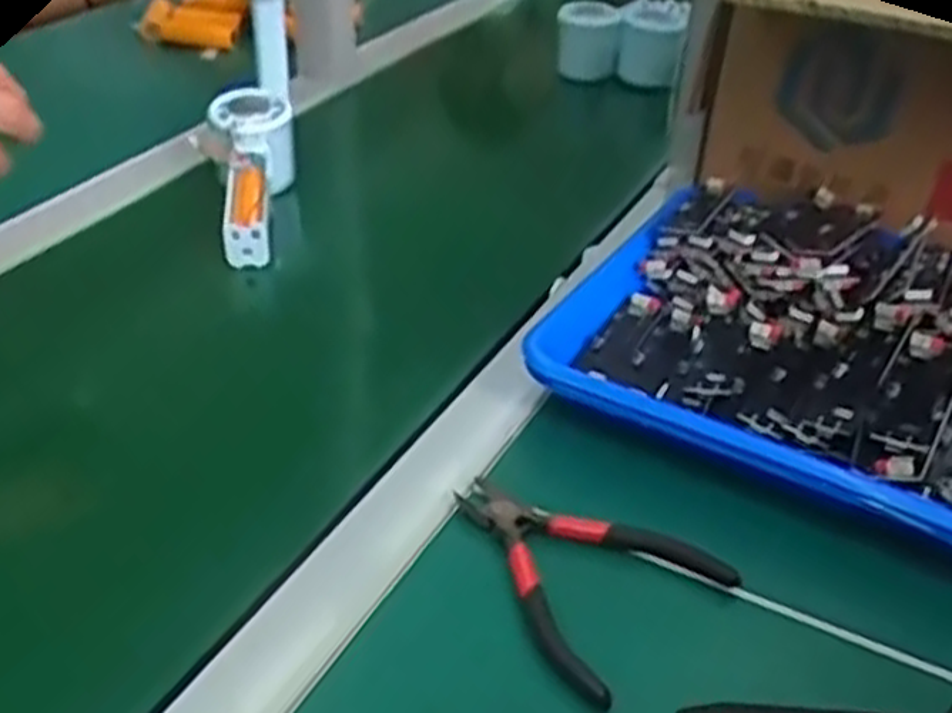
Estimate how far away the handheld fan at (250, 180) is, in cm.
69.4
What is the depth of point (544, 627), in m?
0.430
